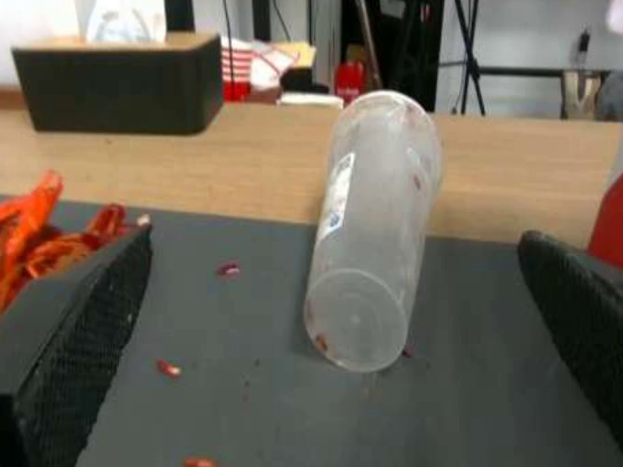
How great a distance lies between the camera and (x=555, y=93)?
95.81 inches

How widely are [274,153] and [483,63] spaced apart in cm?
228.3

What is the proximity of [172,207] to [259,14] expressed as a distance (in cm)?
89.6

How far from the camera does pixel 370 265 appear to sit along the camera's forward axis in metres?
0.24

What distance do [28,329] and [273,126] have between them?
0.48 metres

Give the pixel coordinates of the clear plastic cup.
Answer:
[370,229]

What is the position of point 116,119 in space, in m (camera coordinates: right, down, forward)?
(-0.234, -0.103, 0.523)

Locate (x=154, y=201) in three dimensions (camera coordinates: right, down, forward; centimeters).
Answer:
(-14.8, -2.2, 41.4)

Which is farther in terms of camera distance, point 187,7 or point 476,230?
point 187,7

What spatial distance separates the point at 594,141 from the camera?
502mm

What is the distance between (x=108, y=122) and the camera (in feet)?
1.73

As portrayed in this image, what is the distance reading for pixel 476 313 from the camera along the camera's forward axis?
0.30 metres

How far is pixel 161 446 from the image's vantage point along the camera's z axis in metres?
0.23

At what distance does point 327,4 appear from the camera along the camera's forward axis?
6.228 feet

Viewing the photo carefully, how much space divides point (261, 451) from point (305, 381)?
0.04 m

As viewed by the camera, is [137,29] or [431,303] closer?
[431,303]

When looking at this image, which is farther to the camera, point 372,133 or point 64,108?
point 64,108

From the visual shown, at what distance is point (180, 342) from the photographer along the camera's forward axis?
27.9 cm
